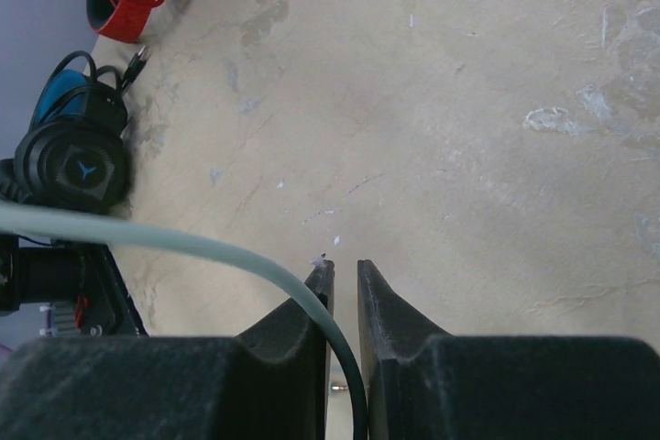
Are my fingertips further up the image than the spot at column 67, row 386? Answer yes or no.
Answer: Yes.
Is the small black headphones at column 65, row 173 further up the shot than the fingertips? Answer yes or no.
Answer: Yes.
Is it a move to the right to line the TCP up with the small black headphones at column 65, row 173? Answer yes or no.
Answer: No
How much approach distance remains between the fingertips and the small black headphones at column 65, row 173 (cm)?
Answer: The small black headphones at column 65, row 173: 20.1 cm.
